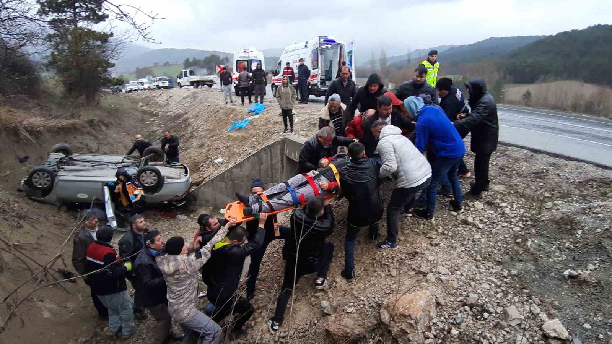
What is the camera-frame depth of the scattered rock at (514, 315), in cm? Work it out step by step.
Edge pixels: (513, 305), (513, 326)
True span parallel to the image plane ~ 18.7 cm
Apparent span = 326 - 305 = 21 px
Focal length ~ 350 px
Depth = focal length * true span / apparent span = 350 * 18.7 / 21 = 311.7 cm
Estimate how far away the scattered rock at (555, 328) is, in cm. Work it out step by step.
Edge pixels: (541, 329), (566, 329)
True span parallel to the image plane ~ 21.3 cm
Apparent span = 566 - 541 = 25 px
Depth = focal length * true span / apparent span = 350 * 21.3 / 25 = 298.2 cm
